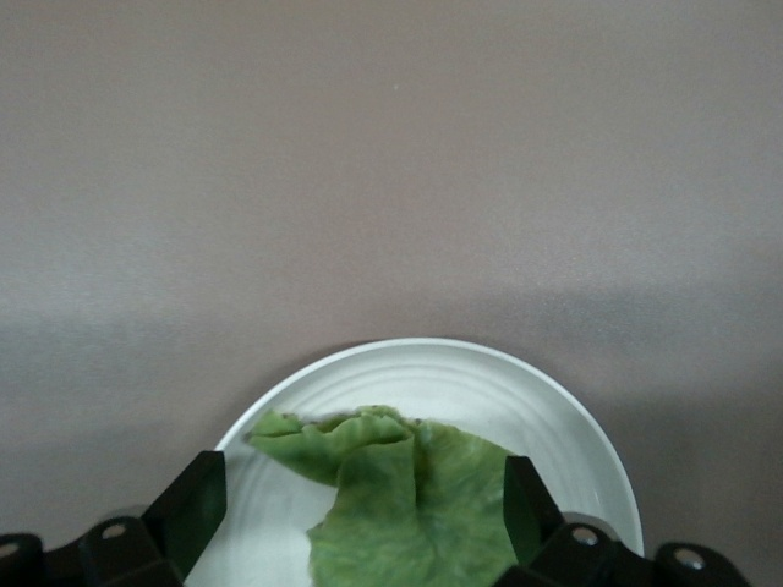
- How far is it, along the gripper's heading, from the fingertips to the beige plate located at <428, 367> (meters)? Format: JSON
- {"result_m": 0.048}
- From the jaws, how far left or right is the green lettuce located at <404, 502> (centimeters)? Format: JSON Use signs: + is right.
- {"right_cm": 1.4}
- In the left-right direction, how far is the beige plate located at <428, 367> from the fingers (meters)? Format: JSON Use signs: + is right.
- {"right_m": 0.025}
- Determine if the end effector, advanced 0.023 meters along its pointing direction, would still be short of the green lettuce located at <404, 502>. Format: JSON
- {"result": true}
